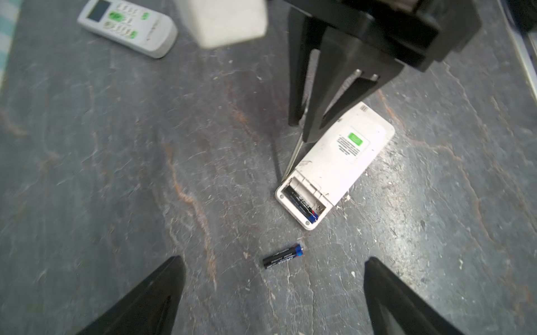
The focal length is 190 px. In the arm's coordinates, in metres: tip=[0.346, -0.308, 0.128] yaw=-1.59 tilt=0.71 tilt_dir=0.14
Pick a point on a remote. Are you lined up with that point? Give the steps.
Remote: pixel (345, 156)
Where the gripper would land if lowered straight down: (283, 237)
Gap right in the image: about 0.069 m
Gap up in the image: about 0.078 m
Image right, in the arm's axes = (cos(yaw), sin(yaw)) = (cos(-1.59), sin(-1.59)) = (-0.019, -1.000)
Image up, in the arm's axes = (-sin(yaw), cos(yaw)) = (1.000, -0.019)
Move = gap right * image right + gap up * image up = 0.069 * (-0.019, -1.000) + 0.078 * (1.000, -0.019) = (0.077, -0.070) m
Goal = tip + move = (0.346, -0.308) + (0.077, -0.070) = (0.423, -0.378) m
Length of the move = sqrt(0.077^2 + (-0.070)^2) = 0.104 m
Lined up (within 0.02 m)? 0.104 >= 0.02, so no
